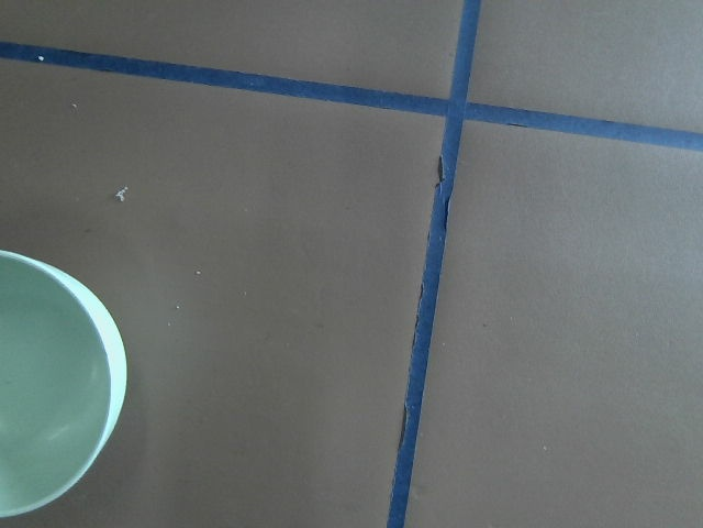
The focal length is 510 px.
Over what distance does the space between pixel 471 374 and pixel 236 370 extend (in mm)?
141

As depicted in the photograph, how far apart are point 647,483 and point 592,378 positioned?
7.2 centimetres

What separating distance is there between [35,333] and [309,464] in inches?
7.00

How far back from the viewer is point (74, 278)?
0.28 m

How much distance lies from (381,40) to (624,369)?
0.793 ft

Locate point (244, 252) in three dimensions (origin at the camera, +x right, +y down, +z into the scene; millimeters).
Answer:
(-64, -6, 303)

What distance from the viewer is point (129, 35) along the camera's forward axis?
300 mm

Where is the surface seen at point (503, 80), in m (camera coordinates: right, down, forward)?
(0.089, -0.106, 0.297)

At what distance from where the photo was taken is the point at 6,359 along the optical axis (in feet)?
0.96

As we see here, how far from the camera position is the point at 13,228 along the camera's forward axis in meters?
0.30

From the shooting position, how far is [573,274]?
0.984ft

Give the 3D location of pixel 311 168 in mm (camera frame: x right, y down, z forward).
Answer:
(-24, -55, 301)

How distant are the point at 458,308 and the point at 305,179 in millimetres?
119

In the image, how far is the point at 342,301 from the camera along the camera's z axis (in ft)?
0.99

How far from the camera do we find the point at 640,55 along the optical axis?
295 millimetres

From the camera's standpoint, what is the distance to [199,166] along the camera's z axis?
0.30m

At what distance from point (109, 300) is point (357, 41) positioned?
214 mm

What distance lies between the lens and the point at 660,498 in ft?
0.99
